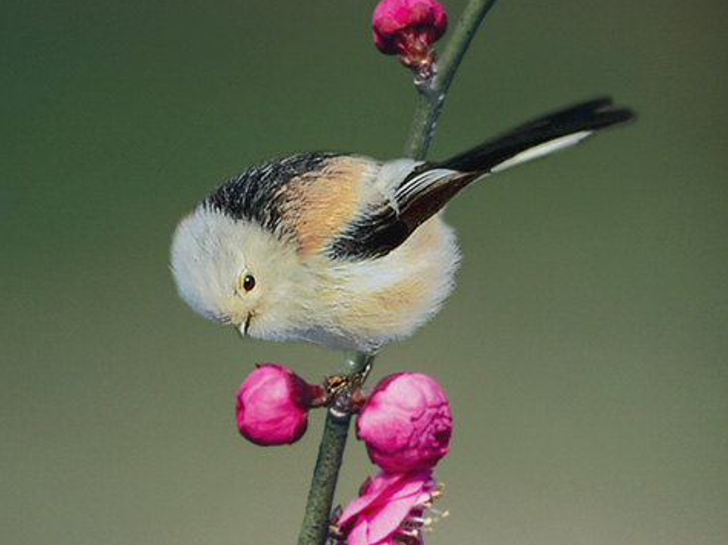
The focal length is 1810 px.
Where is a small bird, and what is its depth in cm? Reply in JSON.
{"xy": [346, 237], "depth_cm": 35.3}
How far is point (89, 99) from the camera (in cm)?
53.2
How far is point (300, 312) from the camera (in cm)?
34.9
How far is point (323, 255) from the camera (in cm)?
35.1
